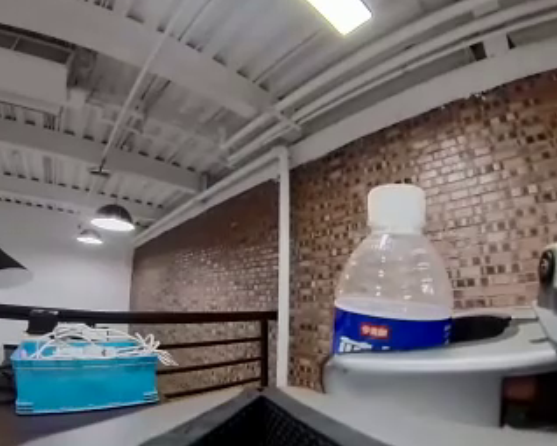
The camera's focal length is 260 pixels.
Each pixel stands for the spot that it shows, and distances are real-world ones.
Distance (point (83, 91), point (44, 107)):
0.481 m
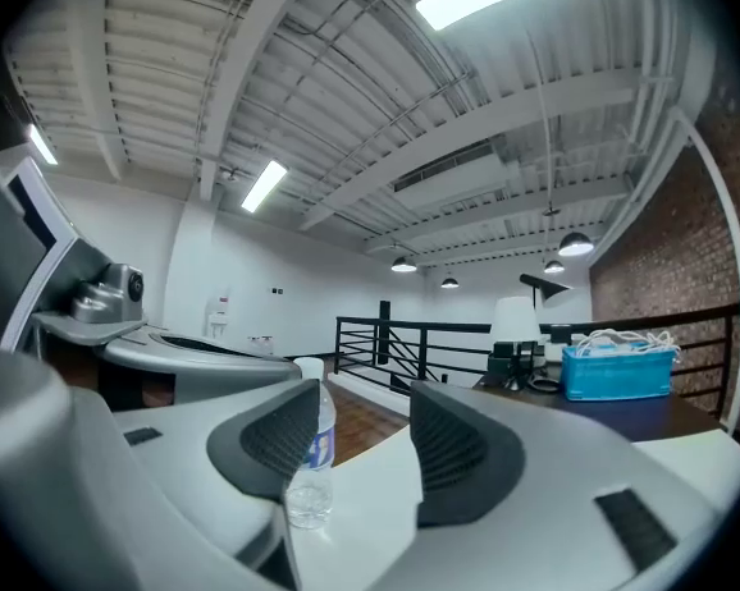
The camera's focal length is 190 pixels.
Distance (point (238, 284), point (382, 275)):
3.237 m
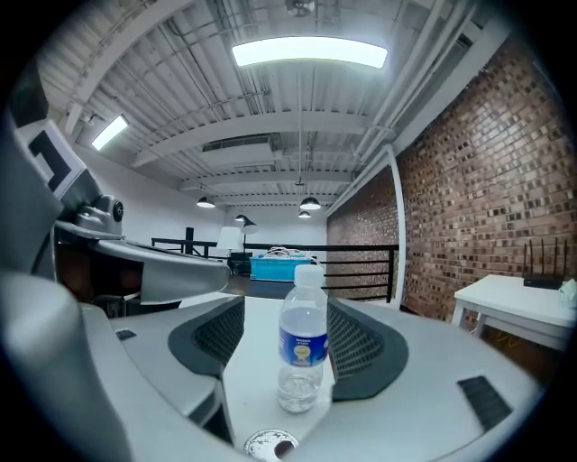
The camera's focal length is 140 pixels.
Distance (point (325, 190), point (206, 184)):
3.823 m
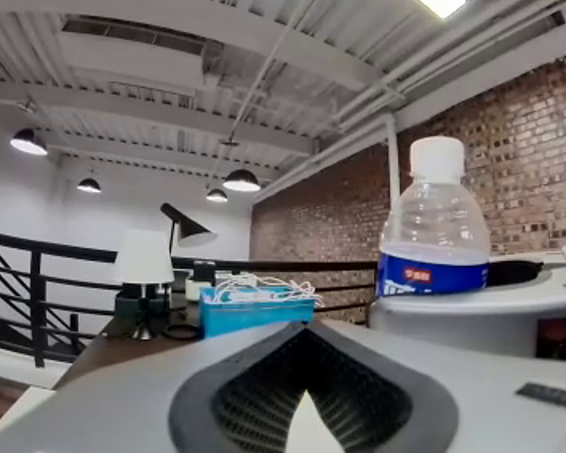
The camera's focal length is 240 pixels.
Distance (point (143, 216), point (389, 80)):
4.961 m
